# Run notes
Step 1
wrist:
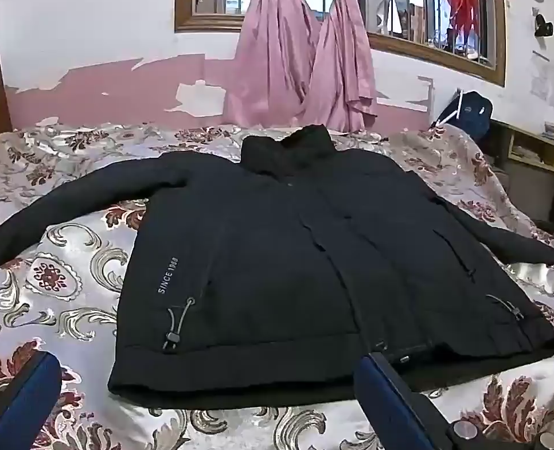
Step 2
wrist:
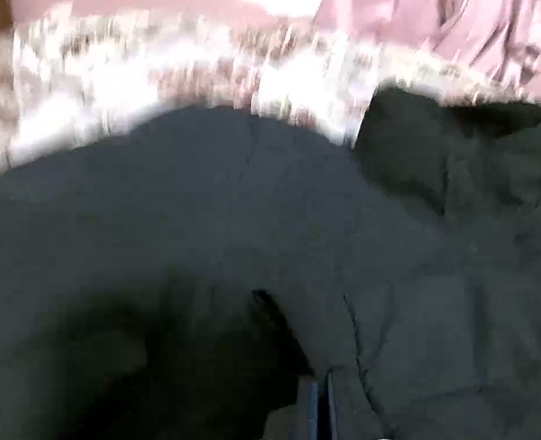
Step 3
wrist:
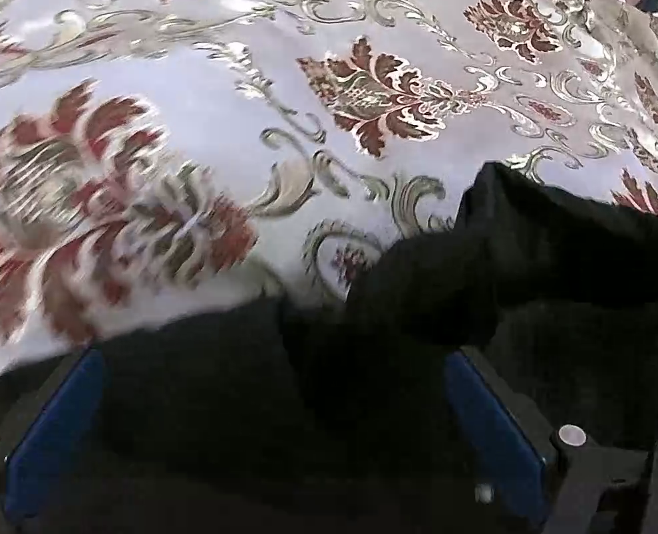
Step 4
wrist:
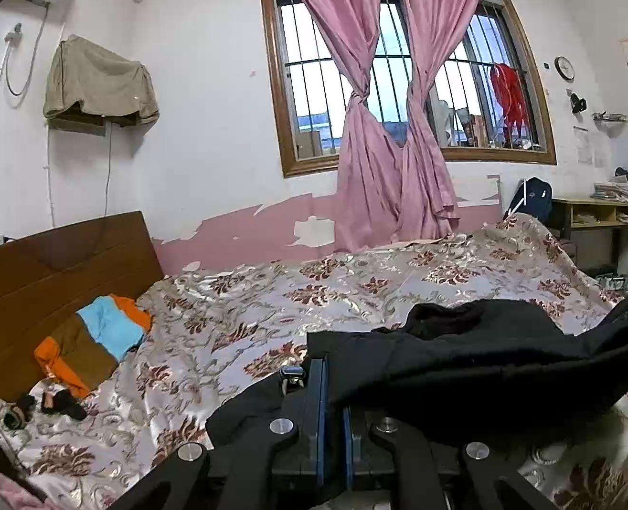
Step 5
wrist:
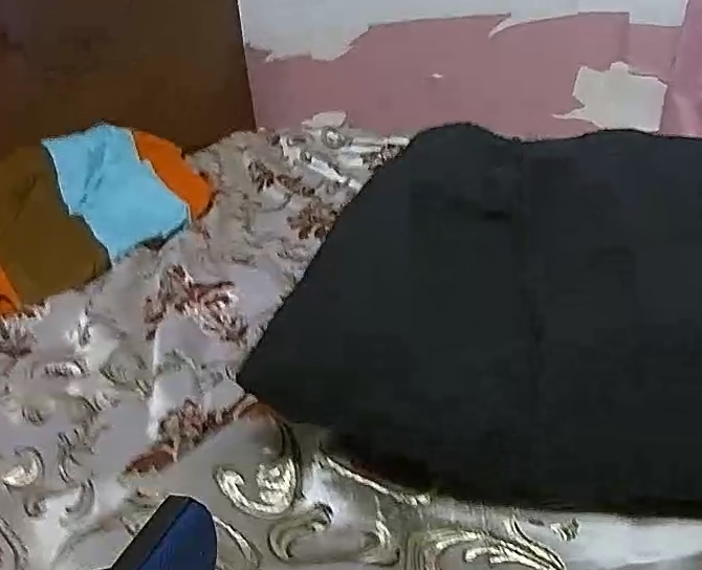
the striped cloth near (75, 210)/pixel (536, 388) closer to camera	Pixel (536, 388)
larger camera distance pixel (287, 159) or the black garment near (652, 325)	Pixel (287, 159)
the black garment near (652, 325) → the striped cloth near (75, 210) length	0.867 metres
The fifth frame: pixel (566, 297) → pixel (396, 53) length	1.360 metres
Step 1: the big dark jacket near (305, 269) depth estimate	0.357 metres
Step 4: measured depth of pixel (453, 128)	1.486 metres
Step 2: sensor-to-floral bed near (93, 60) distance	0.632 metres
